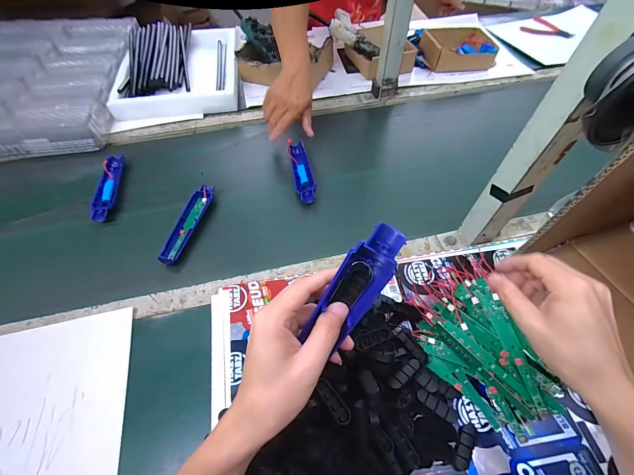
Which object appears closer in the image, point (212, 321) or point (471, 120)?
point (212, 321)

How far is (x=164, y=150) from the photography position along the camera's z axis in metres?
0.678

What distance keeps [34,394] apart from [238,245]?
13.42 inches

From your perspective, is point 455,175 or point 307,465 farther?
point 455,175

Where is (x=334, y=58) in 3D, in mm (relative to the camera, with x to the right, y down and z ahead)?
(51, -520, 882)

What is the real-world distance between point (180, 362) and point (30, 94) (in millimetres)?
807

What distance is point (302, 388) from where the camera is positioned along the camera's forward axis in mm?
228

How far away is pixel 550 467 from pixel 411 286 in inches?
9.77

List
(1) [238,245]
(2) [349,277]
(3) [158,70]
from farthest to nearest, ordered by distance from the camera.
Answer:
(3) [158,70]
(1) [238,245]
(2) [349,277]

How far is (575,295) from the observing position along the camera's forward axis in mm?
257

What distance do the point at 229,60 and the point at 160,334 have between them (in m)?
0.717

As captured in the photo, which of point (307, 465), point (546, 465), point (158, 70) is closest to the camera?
point (307, 465)

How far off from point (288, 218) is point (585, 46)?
1.577 feet

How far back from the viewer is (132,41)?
2.723 ft

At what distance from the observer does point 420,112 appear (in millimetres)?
758

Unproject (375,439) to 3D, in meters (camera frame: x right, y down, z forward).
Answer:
(0.062, 0.212, 0.319)

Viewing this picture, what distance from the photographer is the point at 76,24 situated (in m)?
0.939

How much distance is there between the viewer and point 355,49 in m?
0.804

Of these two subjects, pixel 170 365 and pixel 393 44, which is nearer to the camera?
pixel 170 365

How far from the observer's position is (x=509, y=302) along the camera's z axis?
0.993ft

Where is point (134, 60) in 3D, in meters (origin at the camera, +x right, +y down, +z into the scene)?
(-0.471, -0.455, 0.781)

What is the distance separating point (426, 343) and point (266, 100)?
21.06 inches

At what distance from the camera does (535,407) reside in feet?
1.135
